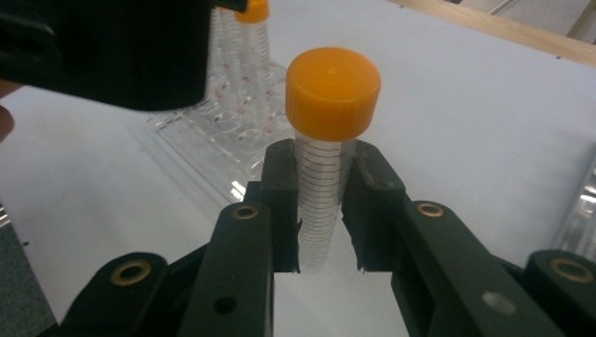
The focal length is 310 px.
Query: Need to know if the point at (158, 134) is further from the camera than the orange cap near (332, 100). Answer in JSON.
Result: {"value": true}
Query: What is the Euclidean distance between the point at (564, 243) and the orange cap near (332, 100), in mm? Roughly is fine. Answer in JSON.
Result: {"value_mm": 230}
Query: Looking at this photo, what's the depth of the point at (564, 243), in mm? Roughly is fine. Answer in JSON.
Result: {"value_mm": 198}
Query: the camera and the point at (340, 312) less than 78mm apart? Answer in JSON.
Result: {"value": false}
Query: Which is closer to the camera if you compare the point at (70, 143) and the point at (525, 173)? Answer in JSON.
Result: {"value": "point at (525, 173)"}
